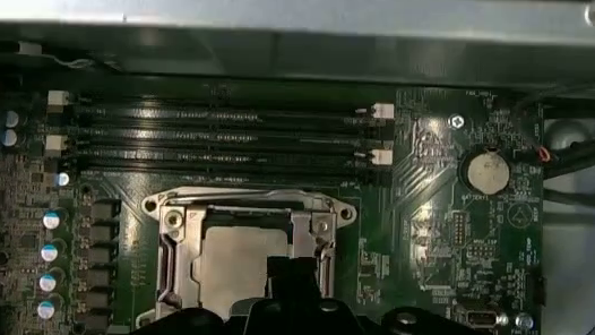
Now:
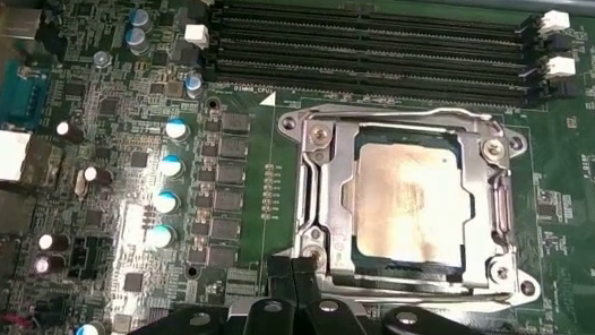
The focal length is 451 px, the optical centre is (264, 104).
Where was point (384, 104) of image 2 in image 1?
[234, 183]
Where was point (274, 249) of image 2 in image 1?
[142, 310]
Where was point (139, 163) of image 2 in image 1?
[29, 244]
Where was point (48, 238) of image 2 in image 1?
out of view
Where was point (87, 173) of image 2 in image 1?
out of view
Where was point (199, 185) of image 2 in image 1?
[79, 260]
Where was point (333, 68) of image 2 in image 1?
[188, 153]
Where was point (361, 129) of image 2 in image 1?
[209, 212]
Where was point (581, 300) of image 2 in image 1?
out of view
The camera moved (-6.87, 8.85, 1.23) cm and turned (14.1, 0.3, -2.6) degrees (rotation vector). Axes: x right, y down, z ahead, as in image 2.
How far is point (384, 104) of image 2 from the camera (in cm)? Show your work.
Same point in image 1: (234, 183)
Lens distortion: small
Corrected for the turn = (234, 183) rotated by (-14.1, -0.3, 2.6) degrees = (223, 303)
Disparity in y = 303 - 104 = 199 px
Pixels from centre = 303 - 104 = 199 px
Depth = (focal length * move down - pixels from centre * move ahead) / disparity = (451 * 8.85 - 199 * 1.23) / 199 = (3991.35 - 244.77) / 199 = 3746.58 / 199 = 18.8 cm
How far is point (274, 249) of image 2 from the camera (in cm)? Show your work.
Same point in image 1: (142, 310)
Lens distortion: small
Corrected for the turn = (142, 310) rotated by (-14.1, -0.3, 2.6) degrees = (106, 458)
Disparity in y = 458 - 249 = 209 px
Pixels from centre = 458 - 104 = 354 px
Depth = (focal length * move down - pixels from centre * move ahead) / disparity = (451 * 8.85 - 354 * 1.23) / 209 = (3991.35 - 435.42) / 209 = 3555.93 / 209 = 17.0 cm
